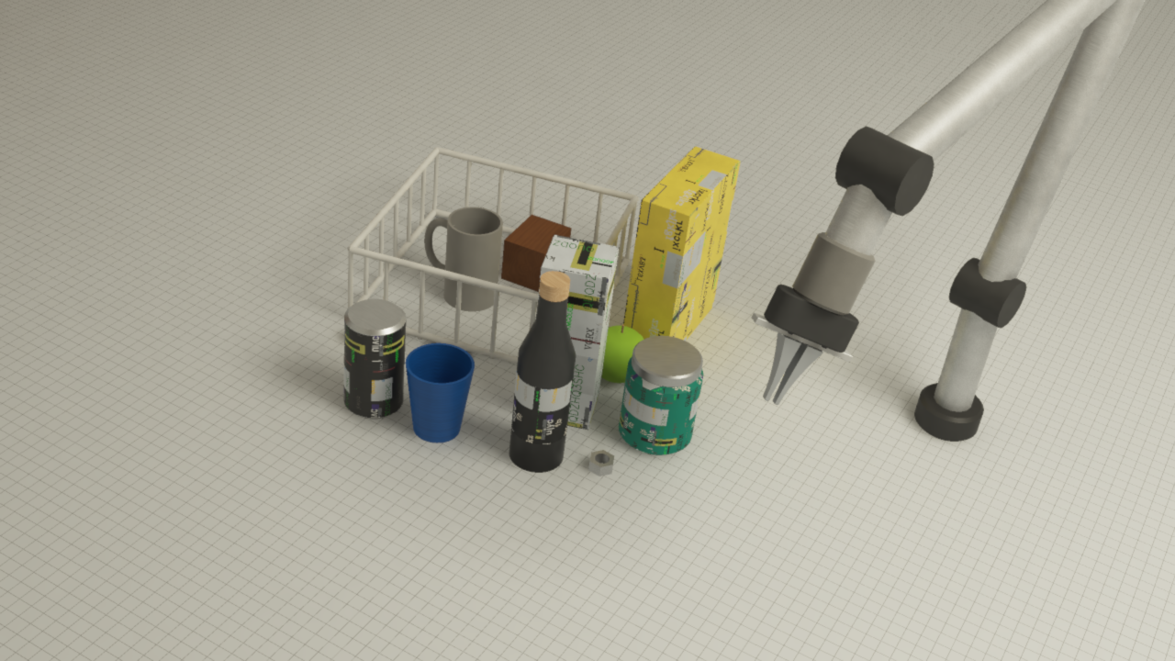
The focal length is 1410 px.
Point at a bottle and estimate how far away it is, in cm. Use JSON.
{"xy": [543, 382], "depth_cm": 145.1}
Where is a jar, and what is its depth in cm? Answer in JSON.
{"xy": [661, 395], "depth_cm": 151.1}
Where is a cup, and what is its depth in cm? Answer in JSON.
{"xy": [438, 399], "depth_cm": 149.9}
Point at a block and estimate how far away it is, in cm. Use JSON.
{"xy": [529, 251], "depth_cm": 177.7}
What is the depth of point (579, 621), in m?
1.356
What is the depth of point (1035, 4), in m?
2.814
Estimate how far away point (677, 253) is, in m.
1.607
